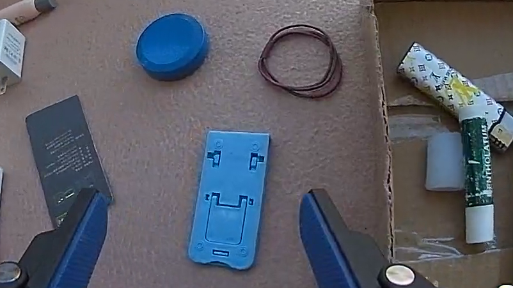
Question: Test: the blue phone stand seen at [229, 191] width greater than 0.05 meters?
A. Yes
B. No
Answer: B

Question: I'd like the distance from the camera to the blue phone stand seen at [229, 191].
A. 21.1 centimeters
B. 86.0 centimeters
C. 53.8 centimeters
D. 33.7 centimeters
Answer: A

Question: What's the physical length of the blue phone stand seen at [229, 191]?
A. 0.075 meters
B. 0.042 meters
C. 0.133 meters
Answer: A

